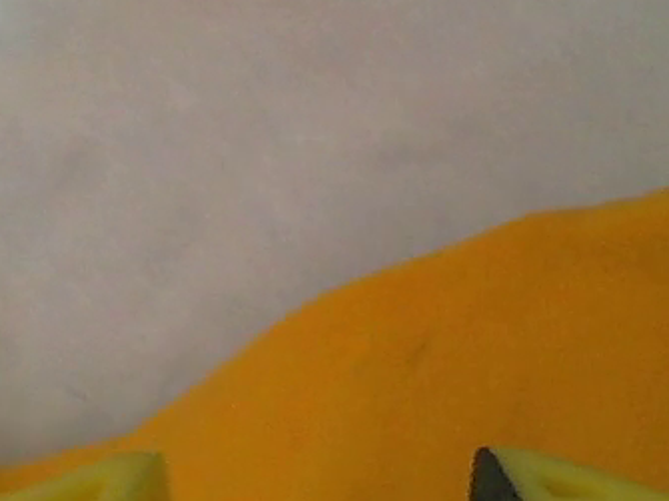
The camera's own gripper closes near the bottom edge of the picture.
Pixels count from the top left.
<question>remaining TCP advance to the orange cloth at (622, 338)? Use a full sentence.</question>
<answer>The forward distance from the fingertips along the gripper's axis to the orange cloth at (622, 338) is 5.9 inches.</answer>
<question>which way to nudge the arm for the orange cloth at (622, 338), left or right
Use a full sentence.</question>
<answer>Compared with the jaws, the orange cloth at (622, 338) is off to the right.</answer>
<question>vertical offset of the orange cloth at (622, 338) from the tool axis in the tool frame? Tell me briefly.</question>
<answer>Move 3.4 inches down.</answer>
